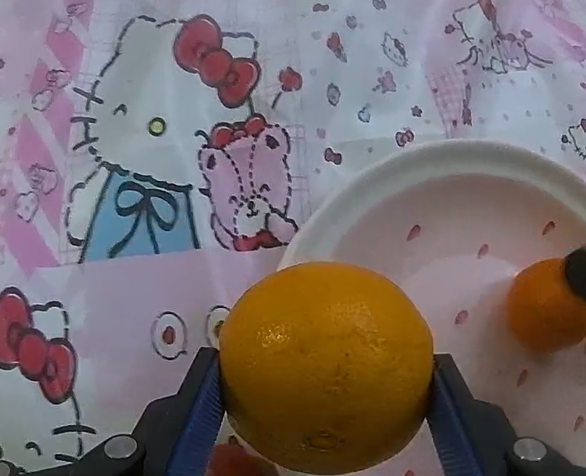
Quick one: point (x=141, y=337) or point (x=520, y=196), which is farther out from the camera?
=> Point (x=520, y=196)
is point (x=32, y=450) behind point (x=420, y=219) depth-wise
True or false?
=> False
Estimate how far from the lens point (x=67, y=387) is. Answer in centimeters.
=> Approximately 15.5 cm
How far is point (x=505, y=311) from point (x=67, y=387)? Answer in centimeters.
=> Approximately 19.3 cm
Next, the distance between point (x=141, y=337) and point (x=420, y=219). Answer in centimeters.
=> Approximately 13.0 cm
